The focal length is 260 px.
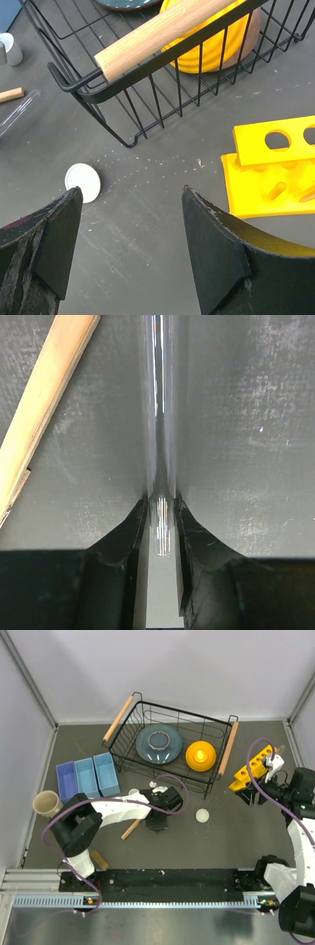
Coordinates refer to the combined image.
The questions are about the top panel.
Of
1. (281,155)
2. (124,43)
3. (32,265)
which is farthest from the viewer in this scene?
(281,155)

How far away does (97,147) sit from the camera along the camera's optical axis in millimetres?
360

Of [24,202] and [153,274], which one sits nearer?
[153,274]

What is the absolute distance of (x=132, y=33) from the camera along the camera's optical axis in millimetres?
160

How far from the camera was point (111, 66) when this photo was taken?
15.8 centimetres

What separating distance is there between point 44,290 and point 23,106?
0.385m

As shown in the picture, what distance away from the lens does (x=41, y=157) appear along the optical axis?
0.368 metres

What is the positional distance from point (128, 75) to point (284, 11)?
0.310 metres

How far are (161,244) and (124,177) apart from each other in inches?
3.82

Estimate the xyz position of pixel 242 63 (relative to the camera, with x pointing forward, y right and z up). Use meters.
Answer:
(0.364, 0.117, 0.129)

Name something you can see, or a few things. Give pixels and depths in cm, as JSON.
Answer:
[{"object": "yellow rack", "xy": [283, 170], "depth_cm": 30.0}]

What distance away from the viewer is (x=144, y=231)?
0.314m

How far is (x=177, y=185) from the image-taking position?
0.327 metres

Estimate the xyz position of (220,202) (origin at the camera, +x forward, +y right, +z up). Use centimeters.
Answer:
(31.3, 7.4, -5.4)

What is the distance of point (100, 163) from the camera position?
35.1cm

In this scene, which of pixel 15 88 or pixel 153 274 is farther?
pixel 15 88

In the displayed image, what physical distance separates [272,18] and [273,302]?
1.283 feet

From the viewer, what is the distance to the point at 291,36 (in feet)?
1.136
